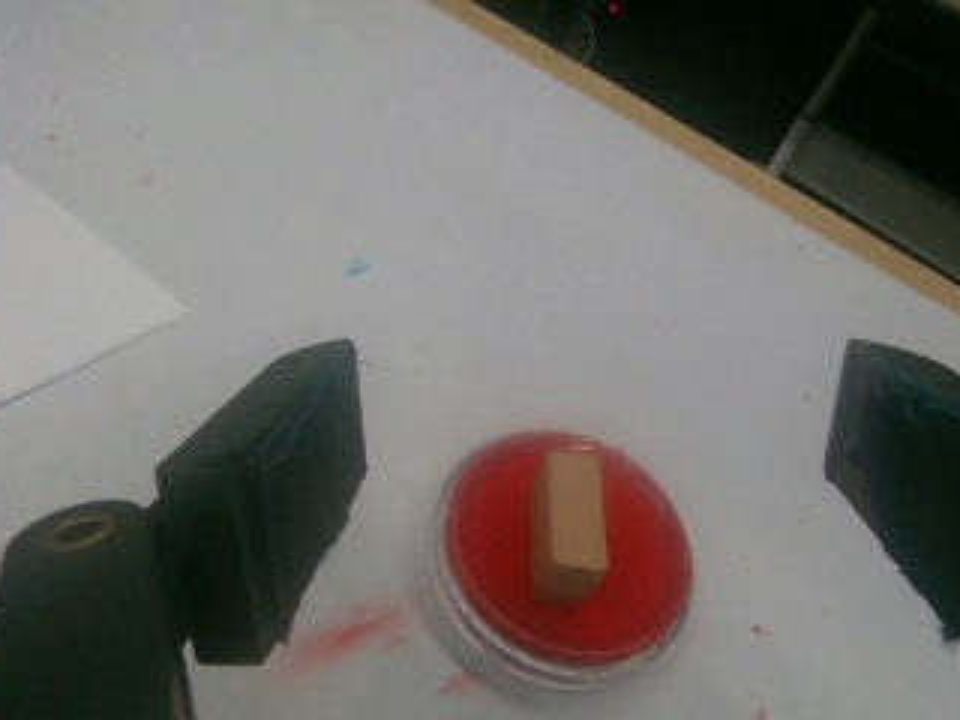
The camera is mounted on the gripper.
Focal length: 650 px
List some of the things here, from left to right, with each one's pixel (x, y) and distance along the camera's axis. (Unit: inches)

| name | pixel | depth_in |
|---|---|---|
| wooden block | [568, 538] | 6.5 |
| red round dish | [643, 601] | 7.3 |

